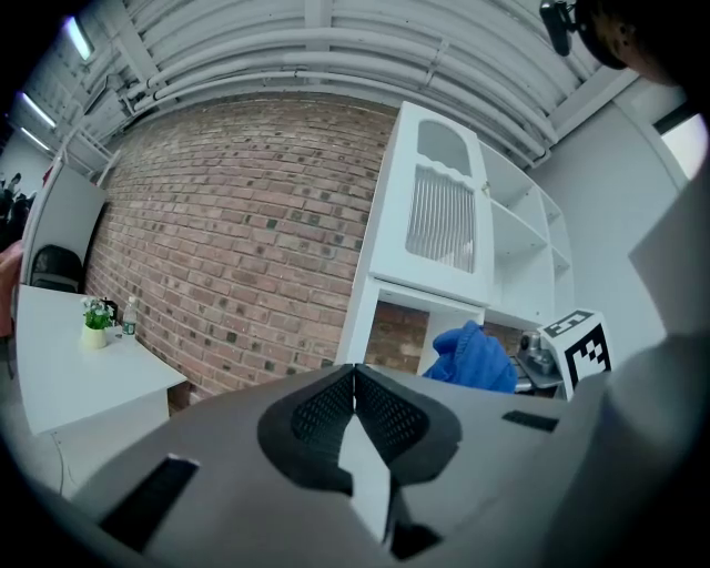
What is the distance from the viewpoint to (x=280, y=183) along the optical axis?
0.653m

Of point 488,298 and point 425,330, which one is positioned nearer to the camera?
point 488,298

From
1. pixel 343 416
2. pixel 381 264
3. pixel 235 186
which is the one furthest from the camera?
pixel 235 186

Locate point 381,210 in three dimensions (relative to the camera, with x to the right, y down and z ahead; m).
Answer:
(0.058, -0.160, 0.347)

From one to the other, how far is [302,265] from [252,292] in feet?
0.719

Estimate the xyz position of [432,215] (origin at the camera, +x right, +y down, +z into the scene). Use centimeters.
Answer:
(17.7, -15.5, 34.9)

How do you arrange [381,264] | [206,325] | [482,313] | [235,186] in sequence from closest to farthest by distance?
[381,264] < [482,313] < [206,325] < [235,186]

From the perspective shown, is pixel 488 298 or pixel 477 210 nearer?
pixel 488 298

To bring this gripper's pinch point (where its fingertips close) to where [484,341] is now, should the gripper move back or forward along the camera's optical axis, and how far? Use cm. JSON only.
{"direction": "forward", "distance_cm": 2.1}

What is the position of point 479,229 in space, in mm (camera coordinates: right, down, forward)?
(314, -137, 354)

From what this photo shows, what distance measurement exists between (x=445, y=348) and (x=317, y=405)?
0.530 ft

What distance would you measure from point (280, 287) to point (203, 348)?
0.430 metres

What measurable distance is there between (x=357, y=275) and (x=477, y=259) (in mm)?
317

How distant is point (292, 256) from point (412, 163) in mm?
504

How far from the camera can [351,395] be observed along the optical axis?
9.9cm

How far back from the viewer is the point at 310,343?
0.583 meters

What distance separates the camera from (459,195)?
0.369 meters

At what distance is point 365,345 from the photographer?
302 mm

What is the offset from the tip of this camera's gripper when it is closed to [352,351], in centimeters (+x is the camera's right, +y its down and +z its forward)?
(-1.3, 7.2, 18.8)

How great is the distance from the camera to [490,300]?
0.329m

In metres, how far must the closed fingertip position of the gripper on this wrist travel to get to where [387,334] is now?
0.545

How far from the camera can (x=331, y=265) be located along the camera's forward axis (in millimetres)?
630

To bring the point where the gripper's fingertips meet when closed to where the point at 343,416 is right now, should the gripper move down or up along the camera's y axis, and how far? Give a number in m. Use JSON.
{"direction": "down", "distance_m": 0.033}

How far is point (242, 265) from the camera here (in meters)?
0.589

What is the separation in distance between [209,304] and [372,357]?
2.250ft

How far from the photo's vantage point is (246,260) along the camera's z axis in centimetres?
59.4

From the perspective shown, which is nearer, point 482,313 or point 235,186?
point 482,313
